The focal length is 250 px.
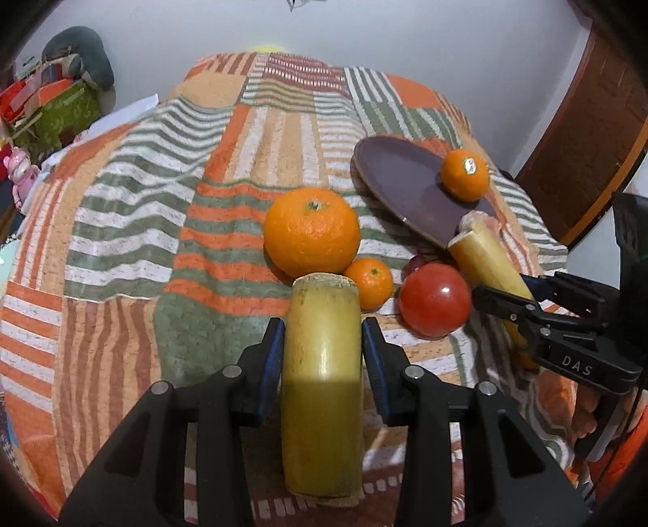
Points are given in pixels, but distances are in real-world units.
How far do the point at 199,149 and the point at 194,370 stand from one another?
0.217m

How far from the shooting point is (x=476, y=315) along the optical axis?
0.174 metres

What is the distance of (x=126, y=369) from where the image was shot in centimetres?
10.1

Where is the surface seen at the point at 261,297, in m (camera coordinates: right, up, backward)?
(-0.041, -0.023, -0.155)

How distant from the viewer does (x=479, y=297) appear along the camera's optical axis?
151 mm

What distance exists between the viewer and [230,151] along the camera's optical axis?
0.706 ft

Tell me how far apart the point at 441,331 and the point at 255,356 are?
0.117 metres

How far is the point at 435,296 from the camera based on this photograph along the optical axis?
0.140 m

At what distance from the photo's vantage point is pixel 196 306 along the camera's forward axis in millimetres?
129

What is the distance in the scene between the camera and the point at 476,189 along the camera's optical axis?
9.63 inches

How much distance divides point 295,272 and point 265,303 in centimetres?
2.8

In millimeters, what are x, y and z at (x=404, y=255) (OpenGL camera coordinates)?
(66, 5, -201)

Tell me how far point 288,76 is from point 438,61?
1.216 m

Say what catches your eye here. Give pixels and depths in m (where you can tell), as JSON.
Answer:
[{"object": "wooden door", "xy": [587, 134]}, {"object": "striped patchwork cloth", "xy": [162, 211], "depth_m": 0.154}, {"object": "small mandarin", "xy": [371, 282], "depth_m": 0.150}]

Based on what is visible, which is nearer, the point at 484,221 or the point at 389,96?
the point at 484,221

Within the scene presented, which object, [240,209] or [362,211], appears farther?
[362,211]

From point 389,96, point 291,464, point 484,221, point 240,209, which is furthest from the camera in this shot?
point 389,96

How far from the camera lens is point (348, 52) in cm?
93.2
